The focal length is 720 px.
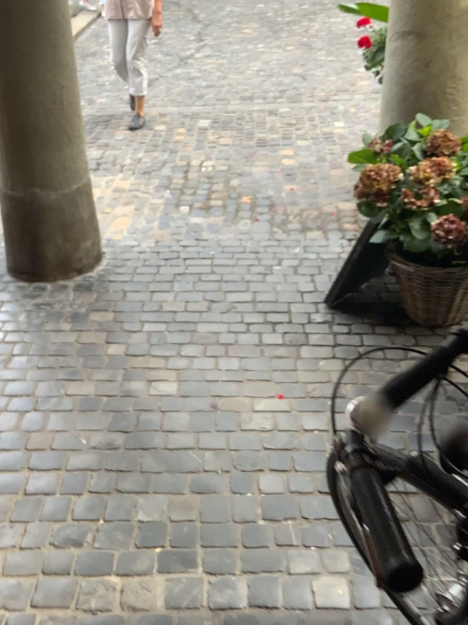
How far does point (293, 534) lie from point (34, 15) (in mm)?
2156

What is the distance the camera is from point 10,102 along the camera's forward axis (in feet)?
9.54

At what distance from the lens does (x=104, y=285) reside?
3237 millimetres

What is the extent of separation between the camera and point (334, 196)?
13.7 ft

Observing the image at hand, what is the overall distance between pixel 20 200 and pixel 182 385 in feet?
4.00

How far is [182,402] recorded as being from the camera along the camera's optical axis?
2448mm

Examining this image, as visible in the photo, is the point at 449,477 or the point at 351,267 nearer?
the point at 449,477

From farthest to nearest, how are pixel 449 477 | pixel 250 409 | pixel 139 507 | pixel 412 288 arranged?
1. pixel 412 288
2. pixel 250 409
3. pixel 139 507
4. pixel 449 477

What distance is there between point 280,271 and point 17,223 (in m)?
1.21

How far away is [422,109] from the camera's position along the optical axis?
289cm

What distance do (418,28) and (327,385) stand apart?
1.43 meters

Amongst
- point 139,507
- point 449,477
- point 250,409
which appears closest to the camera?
point 449,477

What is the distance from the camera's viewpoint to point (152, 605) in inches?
68.8

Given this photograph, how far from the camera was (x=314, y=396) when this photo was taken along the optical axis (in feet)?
8.15

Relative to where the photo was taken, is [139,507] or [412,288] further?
[412,288]

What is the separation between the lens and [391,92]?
288 cm

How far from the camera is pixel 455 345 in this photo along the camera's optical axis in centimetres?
88

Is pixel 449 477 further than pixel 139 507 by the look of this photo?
No

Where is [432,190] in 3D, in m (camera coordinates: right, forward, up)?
(0.68, 2.48, 0.42)

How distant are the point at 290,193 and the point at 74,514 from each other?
2642mm

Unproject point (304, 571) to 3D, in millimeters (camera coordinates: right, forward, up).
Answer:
(170, 1832, -631)

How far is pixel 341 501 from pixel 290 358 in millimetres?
1875

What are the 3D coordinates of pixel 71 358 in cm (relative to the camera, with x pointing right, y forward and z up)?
(-61, 270, -17)
